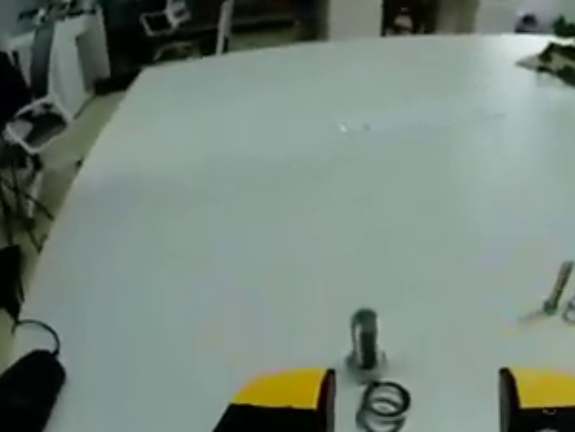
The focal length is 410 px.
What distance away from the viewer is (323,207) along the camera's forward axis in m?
0.464

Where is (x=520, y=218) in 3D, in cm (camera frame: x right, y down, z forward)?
(25.8, 0.6, 39.8)

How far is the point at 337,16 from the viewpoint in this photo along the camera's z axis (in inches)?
107.84

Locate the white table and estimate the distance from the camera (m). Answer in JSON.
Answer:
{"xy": [348, 184], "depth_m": 0.494}

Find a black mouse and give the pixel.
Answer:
(25,398)

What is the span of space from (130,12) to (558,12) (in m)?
4.355

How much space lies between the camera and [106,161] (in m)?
0.634

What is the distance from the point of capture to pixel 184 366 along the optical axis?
32.0 cm

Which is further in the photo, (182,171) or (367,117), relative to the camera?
(367,117)

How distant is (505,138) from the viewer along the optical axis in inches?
21.37

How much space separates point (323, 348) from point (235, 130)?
1.419ft

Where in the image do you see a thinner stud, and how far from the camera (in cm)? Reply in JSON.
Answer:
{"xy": [558, 287], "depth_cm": 27.8}

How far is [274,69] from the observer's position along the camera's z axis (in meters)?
0.900

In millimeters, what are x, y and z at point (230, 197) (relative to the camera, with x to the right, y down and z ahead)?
(-72, -22, 503)

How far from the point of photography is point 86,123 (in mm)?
2943

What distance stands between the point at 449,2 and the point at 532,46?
2488mm

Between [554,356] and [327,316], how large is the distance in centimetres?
19.5

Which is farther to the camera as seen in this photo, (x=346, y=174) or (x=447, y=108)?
(x=447, y=108)

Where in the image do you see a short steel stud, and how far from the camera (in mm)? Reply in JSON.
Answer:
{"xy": [363, 339], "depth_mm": 255}

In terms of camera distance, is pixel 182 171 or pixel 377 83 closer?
pixel 182 171

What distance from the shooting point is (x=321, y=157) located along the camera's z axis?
55.3cm
